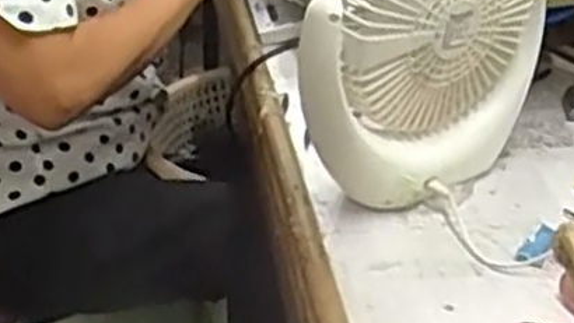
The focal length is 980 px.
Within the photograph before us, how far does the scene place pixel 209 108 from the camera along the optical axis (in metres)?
1.28

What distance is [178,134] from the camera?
1295 millimetres

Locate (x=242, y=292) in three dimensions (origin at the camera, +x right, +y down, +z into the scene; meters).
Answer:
(-0.044, 0.135, 1.014)

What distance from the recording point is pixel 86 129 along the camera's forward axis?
99.2 centimetres

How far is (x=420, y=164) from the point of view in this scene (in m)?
0.70

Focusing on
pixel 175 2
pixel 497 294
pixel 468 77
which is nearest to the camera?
pixel 497 294

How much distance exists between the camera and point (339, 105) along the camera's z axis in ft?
2.14

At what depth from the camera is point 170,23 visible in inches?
36.52

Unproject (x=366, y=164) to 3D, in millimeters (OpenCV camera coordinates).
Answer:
(55, 2, 675)

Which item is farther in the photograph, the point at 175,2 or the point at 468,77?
the point at 175,2

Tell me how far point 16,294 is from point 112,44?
31.2 cm

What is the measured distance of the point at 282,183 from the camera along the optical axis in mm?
734

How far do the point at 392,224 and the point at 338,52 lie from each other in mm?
134

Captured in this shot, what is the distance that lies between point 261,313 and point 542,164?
1.244ft

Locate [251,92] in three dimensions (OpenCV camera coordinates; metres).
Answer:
(-0.031, -0.061, 0.889)

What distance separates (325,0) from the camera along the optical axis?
1.994 feet

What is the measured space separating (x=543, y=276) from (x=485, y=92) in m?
0.16

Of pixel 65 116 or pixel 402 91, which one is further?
pixel 65 116

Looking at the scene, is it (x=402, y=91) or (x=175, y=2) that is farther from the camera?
(x=175, y=2)

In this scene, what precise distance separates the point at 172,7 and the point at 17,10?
0.18 metres

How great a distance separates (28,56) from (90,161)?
0.20 meters

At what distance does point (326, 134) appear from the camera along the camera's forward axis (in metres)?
0.68

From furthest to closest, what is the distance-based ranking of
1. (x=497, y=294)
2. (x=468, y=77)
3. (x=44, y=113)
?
(x=44, y=113), (x=468, y=77), (x=497, y=294)
